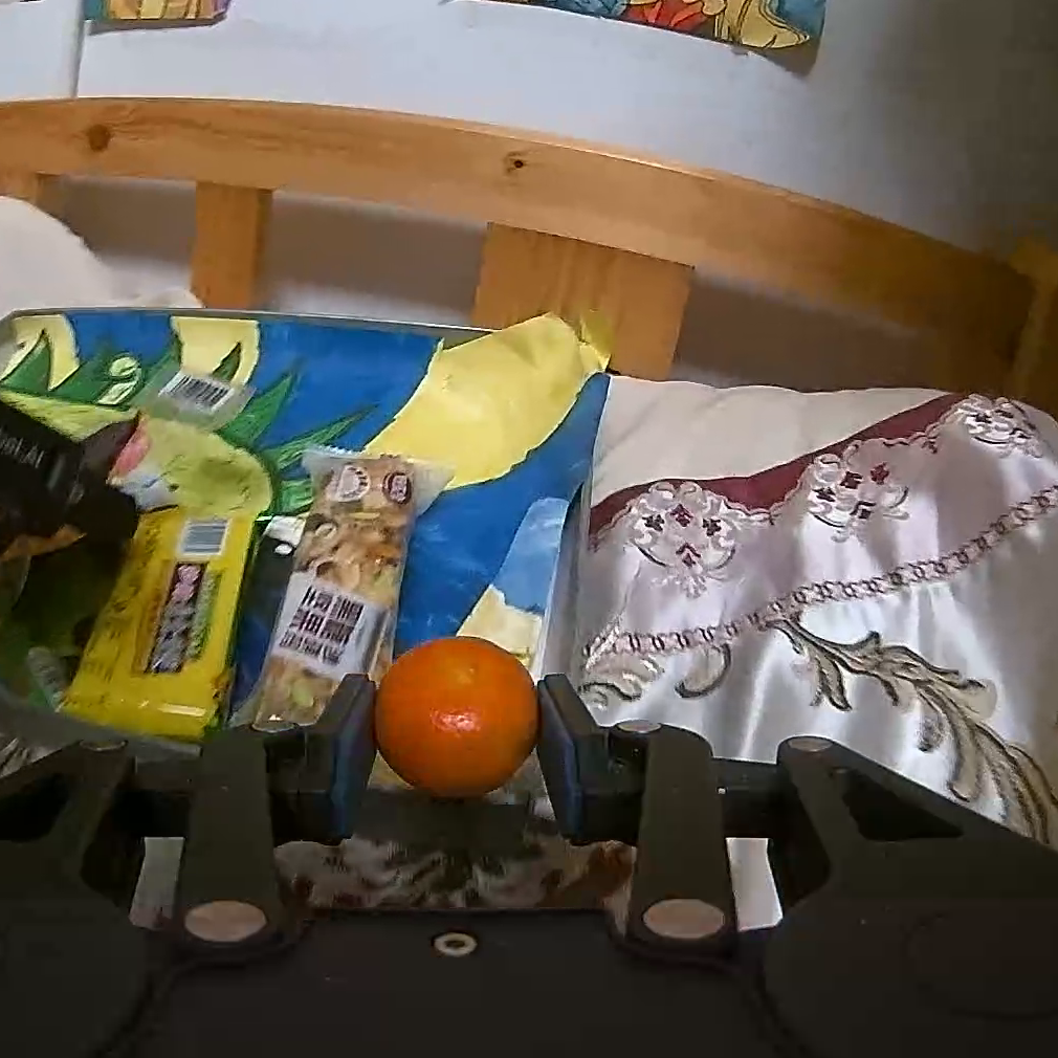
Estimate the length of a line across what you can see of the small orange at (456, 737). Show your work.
Real size ~ 2.8 cm
Endpoints: (456, 637), (456, 796)
Size in the image = 796 - 637 = 159 px
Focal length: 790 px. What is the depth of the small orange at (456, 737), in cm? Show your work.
Depth = focal length * real size / size in the image = 790 * 2.8 / 159 = 13.9 cm
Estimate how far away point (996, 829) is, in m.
0.062
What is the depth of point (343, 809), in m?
0.097
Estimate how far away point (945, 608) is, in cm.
21.5
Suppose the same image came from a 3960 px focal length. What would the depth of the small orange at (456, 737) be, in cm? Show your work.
Depth = focal length * real size / size in the image = 3960 * 2.8 / 159 = 69.7 cm
